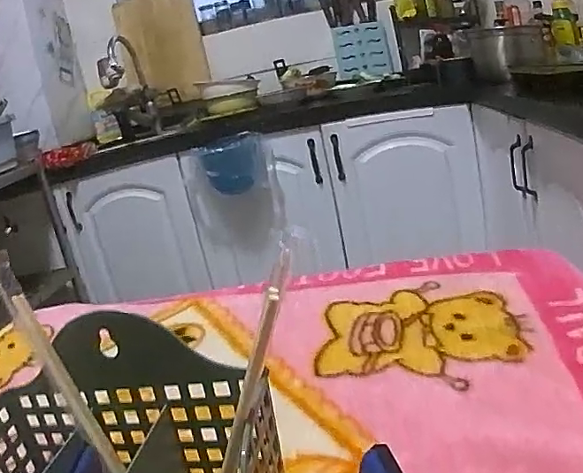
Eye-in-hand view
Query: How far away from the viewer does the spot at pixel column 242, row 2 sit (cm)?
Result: The spot at pixel column 242, row 2 sits about 198.0 cm away.
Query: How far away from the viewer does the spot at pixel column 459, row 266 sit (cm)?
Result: The spot at pixel column 459, row 266 sits about 66.5 cm away.
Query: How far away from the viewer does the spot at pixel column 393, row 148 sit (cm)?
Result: The spot at pixel column 393, row 148 sits about 144.6 cm away.
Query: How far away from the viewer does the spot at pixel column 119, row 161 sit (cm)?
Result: The spot at pixel column 119, row 161 sits about 155.4 cm away.
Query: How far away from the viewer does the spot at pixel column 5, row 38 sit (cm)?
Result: The spot at pixel column 5, row 38 sits about 172.5 cm away.
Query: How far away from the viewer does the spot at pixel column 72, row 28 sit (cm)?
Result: The spot at pixel column 72, row 28 sits about 198.8 cm away.
